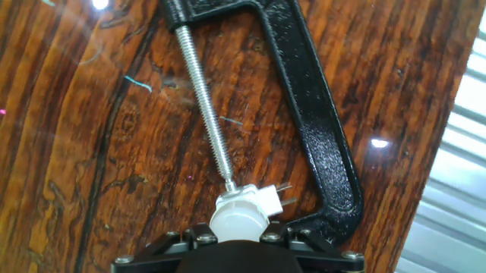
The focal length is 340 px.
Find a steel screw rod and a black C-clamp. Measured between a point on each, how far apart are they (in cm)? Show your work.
Steel screw rod: pixel (204, 95), depth: about 34.0 cm
Black C-clamp: pixel (323, 159), depth: about 34.8 cm
Gap in the image plane: about 13.6 cm
Depth gap = 34.8 - 34.0 = 0.8 cm
Straight-line distance = sqrt(gap in the image plane^2 + depth gap^2) = sqrt(13.6^2 + 0.8^2) = 13.6 cm
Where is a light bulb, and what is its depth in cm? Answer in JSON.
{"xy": [238, 220], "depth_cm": 22.7}
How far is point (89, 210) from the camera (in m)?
0.368
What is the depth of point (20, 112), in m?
0.367
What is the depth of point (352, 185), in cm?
34.7
